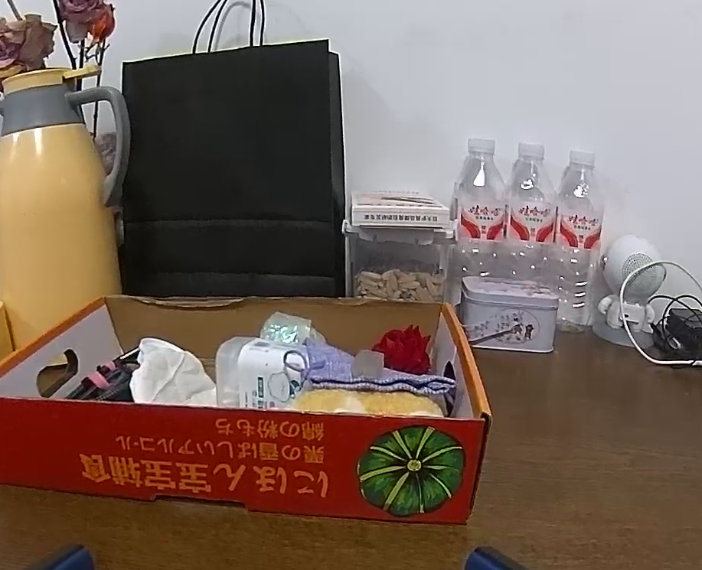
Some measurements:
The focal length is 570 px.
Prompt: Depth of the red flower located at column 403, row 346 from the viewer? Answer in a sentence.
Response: From the lens, the red flower located at column 403, row 346 is about 47.6 centimetres away.

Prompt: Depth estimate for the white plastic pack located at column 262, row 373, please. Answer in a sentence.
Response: The white plastic pack located at column 262, row 373 has a depth from the camera of 38.0 centimetres.

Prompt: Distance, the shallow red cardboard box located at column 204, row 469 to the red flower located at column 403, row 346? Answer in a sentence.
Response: As the crow flies, the shallow red cardboard box located at column 204, row 469 to the red flower located at column 403, row 346 is 22.0 centimetres.

